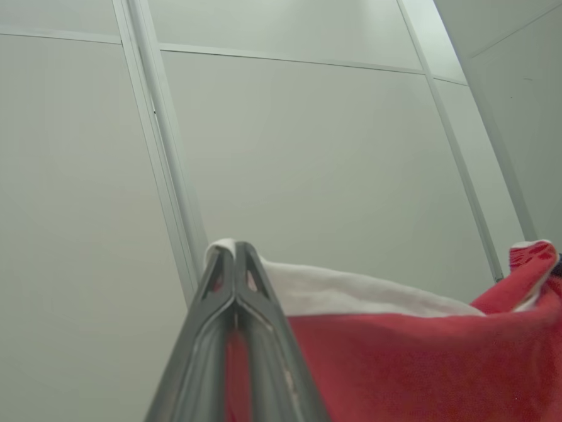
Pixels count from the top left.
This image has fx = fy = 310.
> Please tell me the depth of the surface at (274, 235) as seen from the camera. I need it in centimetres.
I'd say 67.4 cm.
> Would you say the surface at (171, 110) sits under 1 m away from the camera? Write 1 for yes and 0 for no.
1
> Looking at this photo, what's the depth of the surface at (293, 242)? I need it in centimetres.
I'd say 69.8 cm.
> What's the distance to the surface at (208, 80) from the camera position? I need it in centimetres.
It's roughly 67.6 cm from the lens.
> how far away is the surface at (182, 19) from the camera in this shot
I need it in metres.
It's 0.679 m away.
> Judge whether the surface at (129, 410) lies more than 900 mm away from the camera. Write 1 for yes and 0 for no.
0
